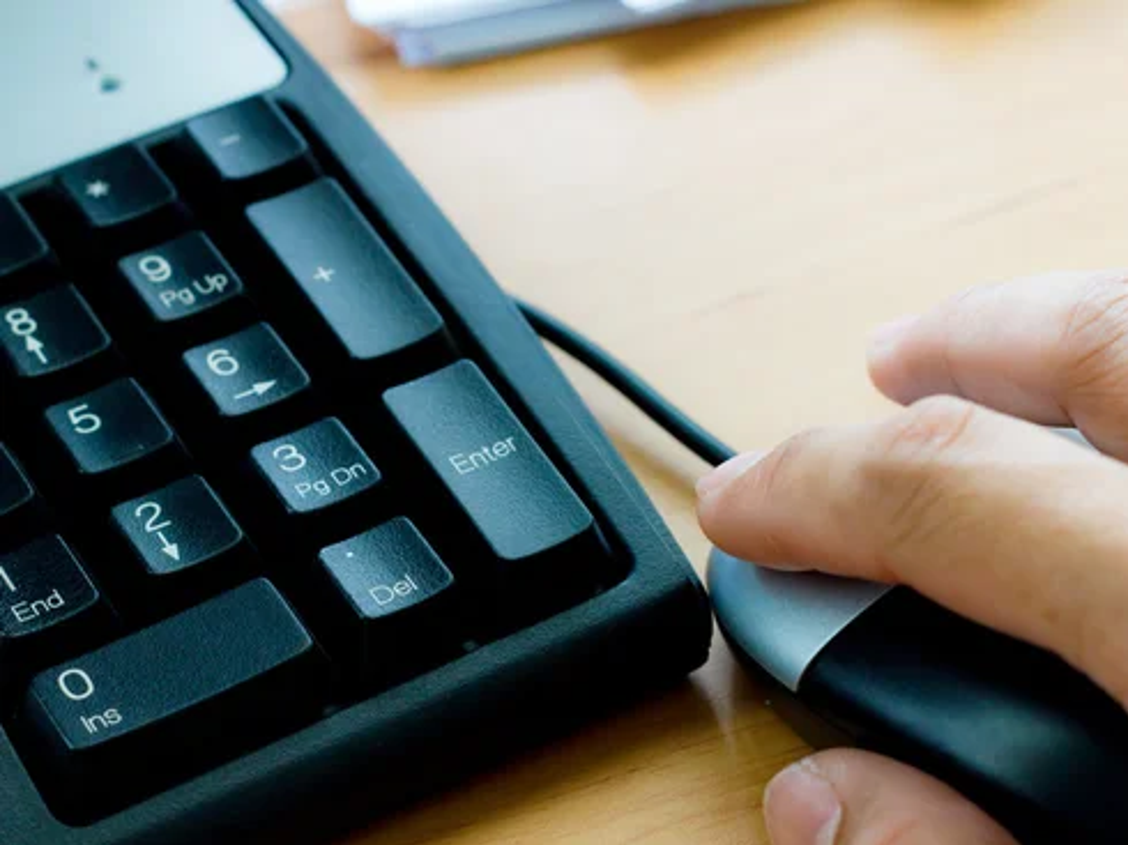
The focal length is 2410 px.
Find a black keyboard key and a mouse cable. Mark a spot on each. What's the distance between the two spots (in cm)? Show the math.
Black keyboard key: pixel (173, 696), depth ~ 29.3 cm
Mouse cable: pixel (627, 385), depth ~ 35.3 cm
Offset across the image ~ 6.7 cm
Depth offset = 35.3 - 29.3 = 6.0 cm
Straight-line distance = sqrt(offset across the image**2 + depth offset**2) = sqrt(6.7**2 + 6.0**2) = 9.0 cm
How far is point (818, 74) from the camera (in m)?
0.411
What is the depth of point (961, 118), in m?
0.400
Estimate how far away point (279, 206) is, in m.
0.339
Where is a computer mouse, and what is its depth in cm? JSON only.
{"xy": [968, 721], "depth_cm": 29.0}
